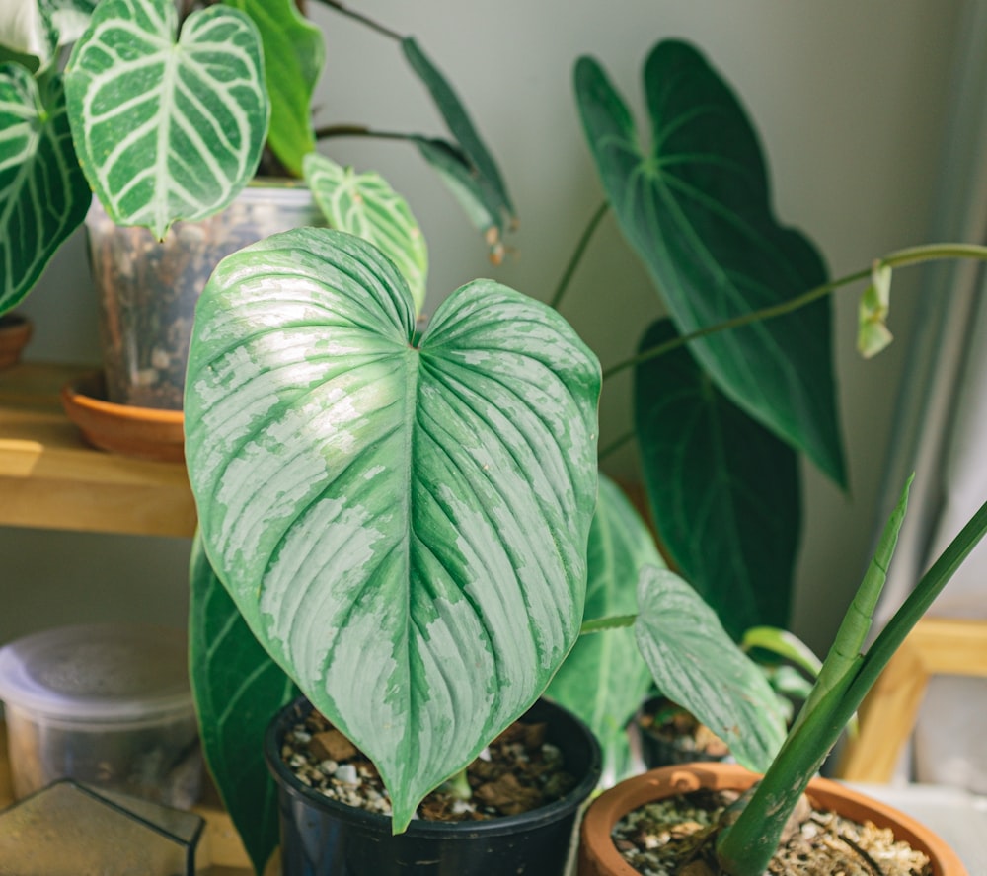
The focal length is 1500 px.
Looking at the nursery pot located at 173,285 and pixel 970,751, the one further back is pixel 970,751.
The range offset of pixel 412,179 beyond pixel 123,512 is 21.2 centimeters.
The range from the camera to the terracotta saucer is 77.7 centimeters.
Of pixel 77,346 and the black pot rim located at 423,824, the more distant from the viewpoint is pixel 77,346.
